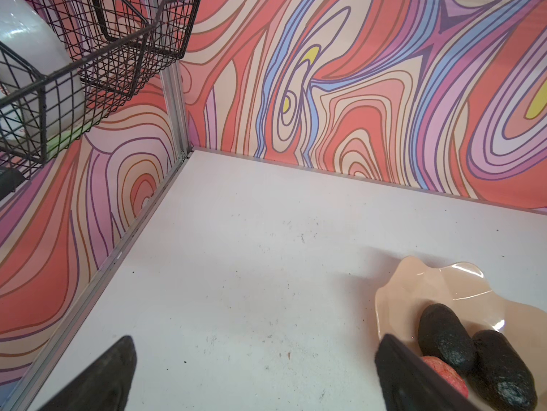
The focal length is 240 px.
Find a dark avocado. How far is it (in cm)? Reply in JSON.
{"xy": [501, 380], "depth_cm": 29.1}
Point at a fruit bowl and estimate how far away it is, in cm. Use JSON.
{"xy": [419, 285], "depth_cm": 38.3}
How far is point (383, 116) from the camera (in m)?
0.541
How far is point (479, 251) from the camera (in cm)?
48.2
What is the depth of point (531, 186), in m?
0.562
